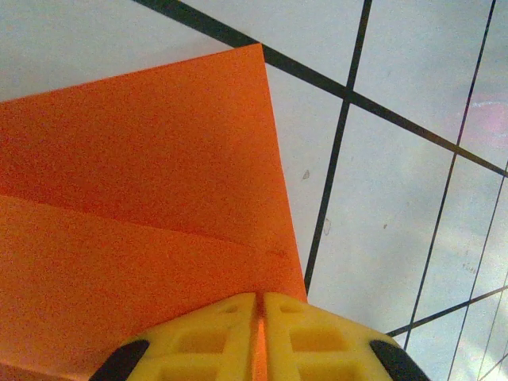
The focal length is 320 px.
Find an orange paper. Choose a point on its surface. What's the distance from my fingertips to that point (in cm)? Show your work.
Where the fingertips would meet: at (257, 306), depth ≈ 9.4 cm
Orange paper: at (145, 213), depth ≈ 6.5 cm
Ahead = object depth - fingertip depth = 6.5 - 9.4 = -2.9 cm
Right of the fingertips ≈ -2.4 cm
Down from the fingertips ≈ -3.0 cm
Straight-line distance = sqrt(ahead^2 + right^2 + down^2) = sqrt((-2.9)^2 + (-2.4)^2 + (-3.0)^2) = 4.8 cm
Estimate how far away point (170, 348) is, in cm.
6.2
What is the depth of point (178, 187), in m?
0.069
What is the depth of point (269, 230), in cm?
8.8
